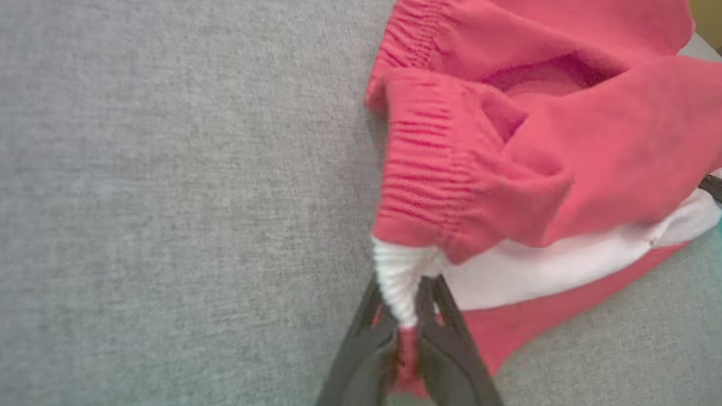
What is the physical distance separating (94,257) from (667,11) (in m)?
0.25

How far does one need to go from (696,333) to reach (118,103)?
0.853ft

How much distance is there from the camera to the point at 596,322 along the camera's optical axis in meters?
0.15

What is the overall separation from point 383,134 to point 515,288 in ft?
0.23

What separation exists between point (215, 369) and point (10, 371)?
39 millimetres

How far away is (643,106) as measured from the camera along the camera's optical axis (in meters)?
0.15

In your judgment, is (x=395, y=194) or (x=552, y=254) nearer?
(x=395, y=194)

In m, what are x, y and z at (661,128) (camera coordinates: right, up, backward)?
(0.125, 0.032, -0.153)

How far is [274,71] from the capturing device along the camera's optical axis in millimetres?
140

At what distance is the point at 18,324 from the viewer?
0.278 feet

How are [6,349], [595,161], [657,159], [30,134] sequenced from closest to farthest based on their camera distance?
1. [6,349]
2. [30,134]
3. [595,161]
4. [657,159]

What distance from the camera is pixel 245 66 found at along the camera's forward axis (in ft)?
0.45

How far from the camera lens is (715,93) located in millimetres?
185

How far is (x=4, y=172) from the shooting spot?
9.7 centimetres

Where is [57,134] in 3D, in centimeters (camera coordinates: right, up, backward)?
(-7.5, 1.7, -10.5)

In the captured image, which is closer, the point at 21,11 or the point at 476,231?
the point at 476,231

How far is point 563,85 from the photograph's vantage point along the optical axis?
0.16 meters

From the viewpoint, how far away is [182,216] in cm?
10.7

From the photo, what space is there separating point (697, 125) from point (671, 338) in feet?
0.34

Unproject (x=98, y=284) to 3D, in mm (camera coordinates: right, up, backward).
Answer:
(-60, -19, -93)

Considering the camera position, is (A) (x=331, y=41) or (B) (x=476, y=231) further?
(A) (x=331, y=41)

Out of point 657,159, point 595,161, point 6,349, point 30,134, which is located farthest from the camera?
point 657,159

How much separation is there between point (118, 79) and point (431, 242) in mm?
98
